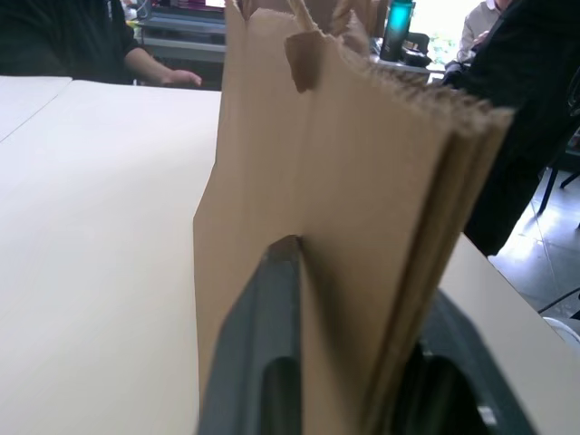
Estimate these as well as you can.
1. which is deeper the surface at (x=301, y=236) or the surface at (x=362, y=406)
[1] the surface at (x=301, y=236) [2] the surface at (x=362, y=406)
1
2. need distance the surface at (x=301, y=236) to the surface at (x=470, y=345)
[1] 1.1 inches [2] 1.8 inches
2
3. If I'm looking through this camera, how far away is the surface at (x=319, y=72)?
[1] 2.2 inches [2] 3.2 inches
2
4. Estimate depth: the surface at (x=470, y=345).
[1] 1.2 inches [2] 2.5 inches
2
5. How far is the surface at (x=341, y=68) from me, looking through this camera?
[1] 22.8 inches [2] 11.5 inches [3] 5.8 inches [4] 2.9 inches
4
